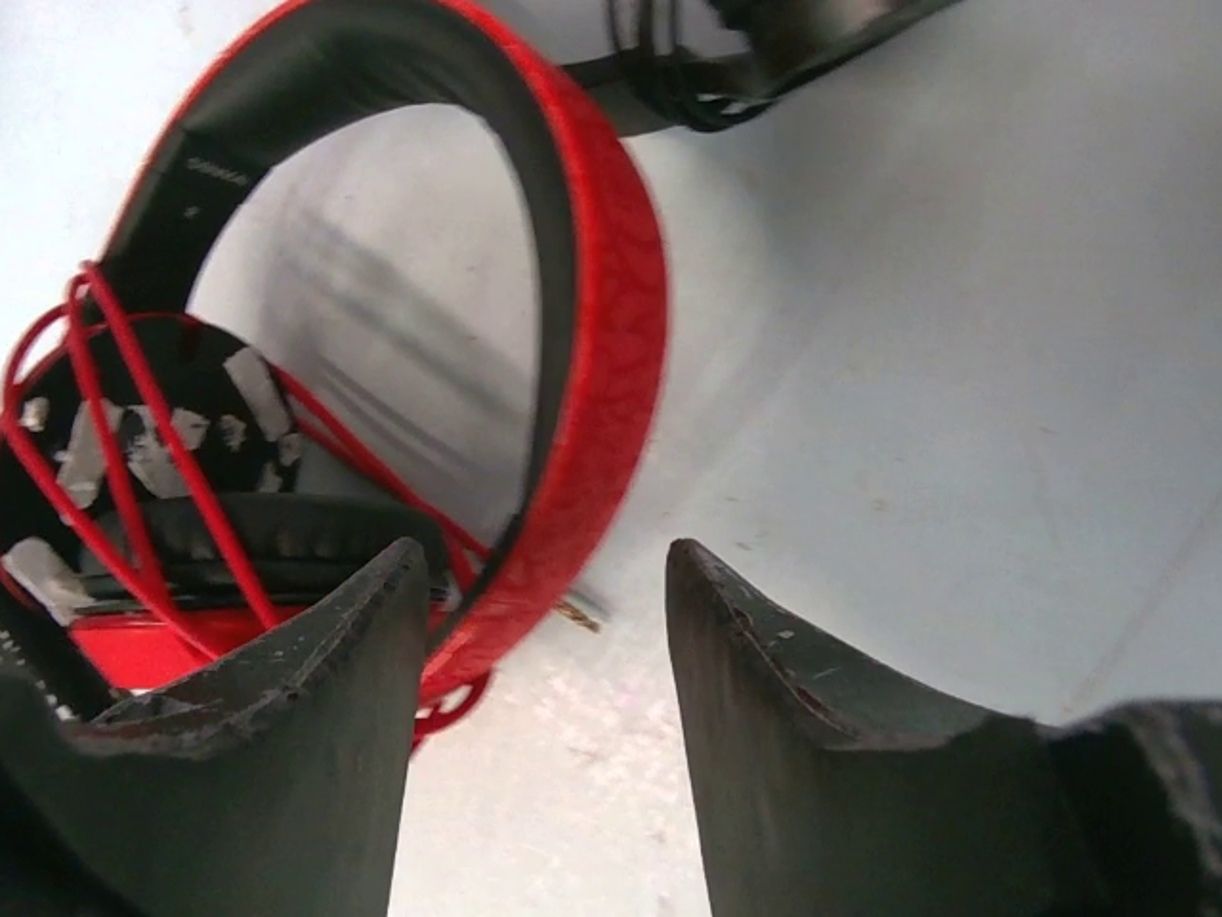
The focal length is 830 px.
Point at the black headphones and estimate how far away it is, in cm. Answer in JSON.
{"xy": [335, 62], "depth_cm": 18.1}
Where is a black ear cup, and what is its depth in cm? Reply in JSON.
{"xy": [312, 535], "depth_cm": 17.0}
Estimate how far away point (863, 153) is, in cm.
19.2
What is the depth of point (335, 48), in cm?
17.8
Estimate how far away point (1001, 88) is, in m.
0.181
